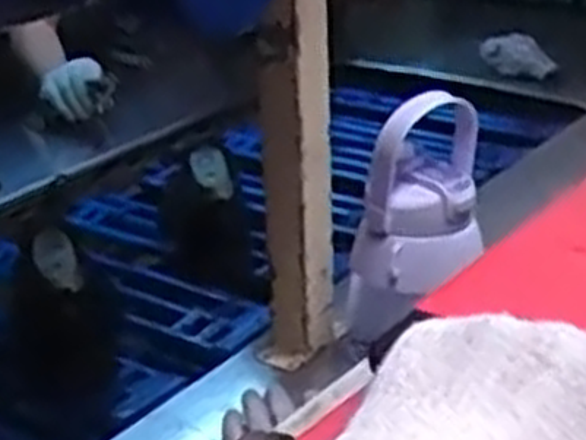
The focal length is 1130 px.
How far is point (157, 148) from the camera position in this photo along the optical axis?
145.1cm

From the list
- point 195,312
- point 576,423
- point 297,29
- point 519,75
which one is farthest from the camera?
point 519,75

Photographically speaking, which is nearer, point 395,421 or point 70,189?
point 395,421

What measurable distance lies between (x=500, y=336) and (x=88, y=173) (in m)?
1.076

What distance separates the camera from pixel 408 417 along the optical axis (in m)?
0.337

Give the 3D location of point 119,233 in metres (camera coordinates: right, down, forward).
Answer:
(-0.201, 0.015, 1.295)

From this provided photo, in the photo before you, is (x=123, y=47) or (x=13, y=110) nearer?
(x=13, y=110)

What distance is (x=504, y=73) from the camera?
1.629 m

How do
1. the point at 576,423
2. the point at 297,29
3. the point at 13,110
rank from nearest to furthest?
the point at 576,423 → the point at 297,29 → the point at 13,110

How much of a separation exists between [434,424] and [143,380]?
659 mm

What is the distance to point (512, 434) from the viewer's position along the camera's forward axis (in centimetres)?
32.1

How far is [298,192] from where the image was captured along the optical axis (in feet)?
2.891

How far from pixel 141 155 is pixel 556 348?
1128mm

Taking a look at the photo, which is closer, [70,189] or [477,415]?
[477,415]

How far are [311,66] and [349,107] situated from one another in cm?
83.1

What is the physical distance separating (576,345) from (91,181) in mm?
1098

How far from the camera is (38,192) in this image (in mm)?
1290

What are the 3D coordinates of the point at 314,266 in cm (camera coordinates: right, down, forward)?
(1.7, 3.8, 92.7)

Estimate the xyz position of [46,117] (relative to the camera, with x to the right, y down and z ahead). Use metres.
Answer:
(-0.325, -0.135, 1.468)

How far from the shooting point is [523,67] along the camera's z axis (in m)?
1.616

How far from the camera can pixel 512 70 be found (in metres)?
1.625

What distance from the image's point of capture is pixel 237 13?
0.939 metres

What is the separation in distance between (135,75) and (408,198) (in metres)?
0.904
